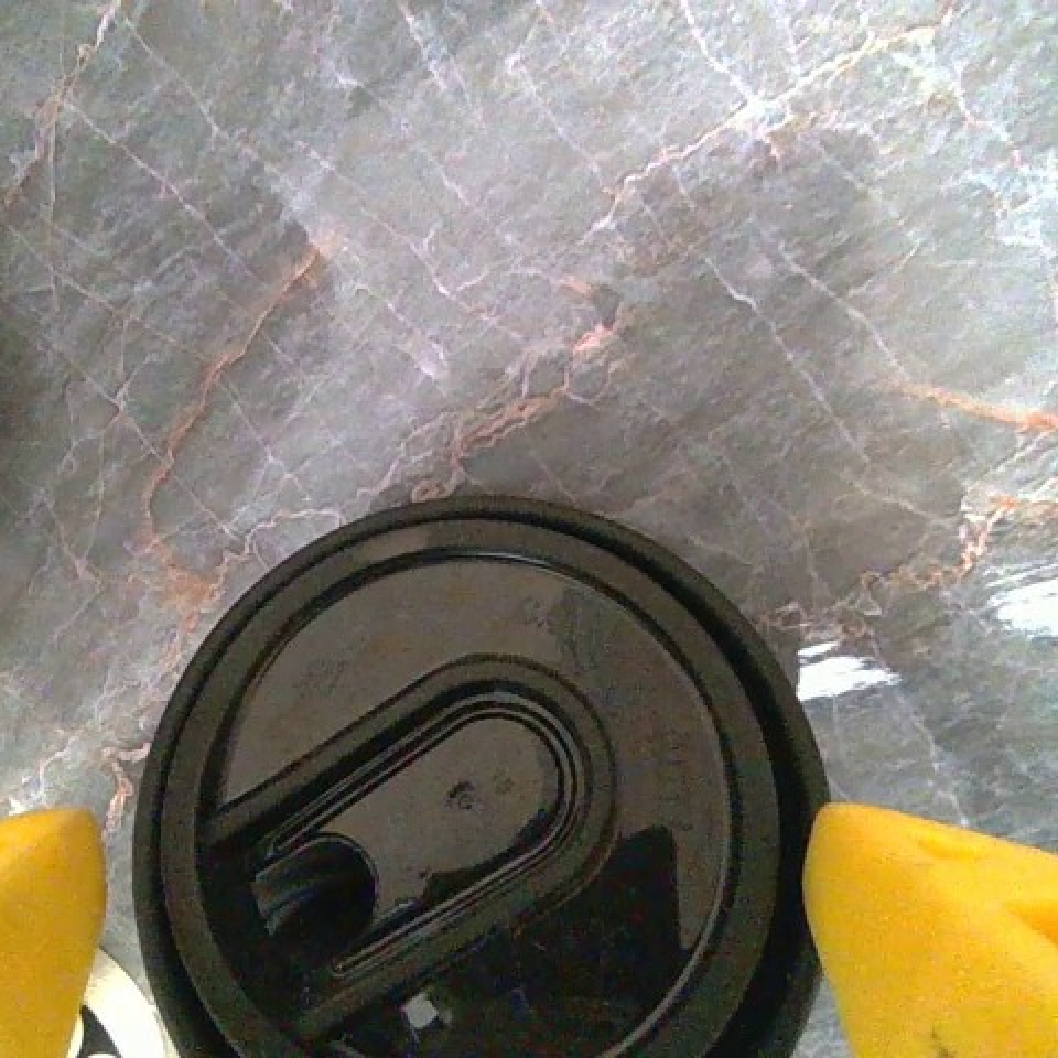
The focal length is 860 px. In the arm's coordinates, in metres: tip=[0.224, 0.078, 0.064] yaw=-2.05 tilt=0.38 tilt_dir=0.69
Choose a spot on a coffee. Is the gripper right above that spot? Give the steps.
Coffee: pixel (474, 772)
Spot straight below the gripper: (475, 806)
Offset right in the image ≈ -0.001 m
Offset up in the image ≈ 0.002 m
Image right, in the arm's axes = (cos(yaw), sin(yaw)) = (cos(-2.05), sin(-2.05)) = (-0.461, -0.887)
Image up, in the arm's axes = (-sin(yaw), cos(yaw)) = (0.887, -0.461)
Move = offset right × image right + offset up × image up = -0.001 × (-0.461, -0.887) + 0.002 × (0.887, -0.461) = (0.002, 0.000) m
Target = tip + move = (0.224, 0.078) + (0.002, 0.000) = (0.226, 0.078) m
Length of the move = √(0.002² + 0.000²) = 0.002 m
Lined up (within 0.02 m)? 0.002 < 0.02, so yes
